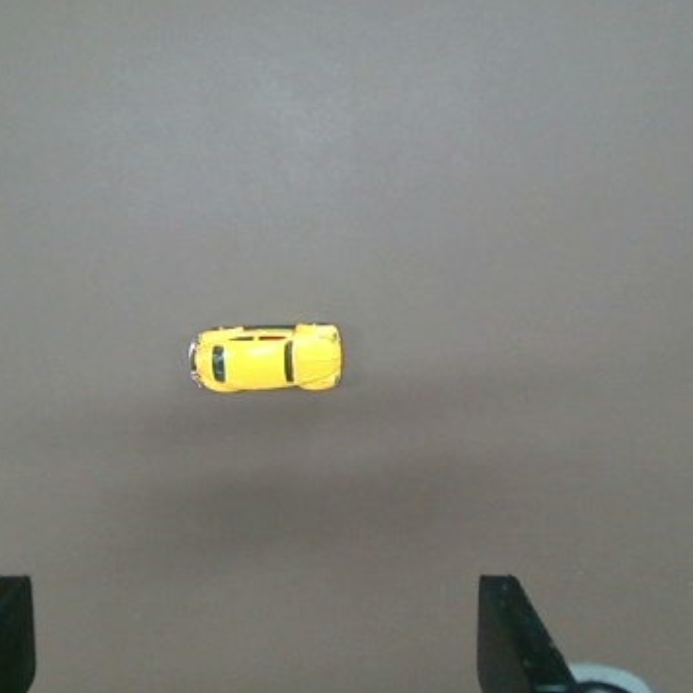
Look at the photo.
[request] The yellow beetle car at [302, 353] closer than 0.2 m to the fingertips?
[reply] nope
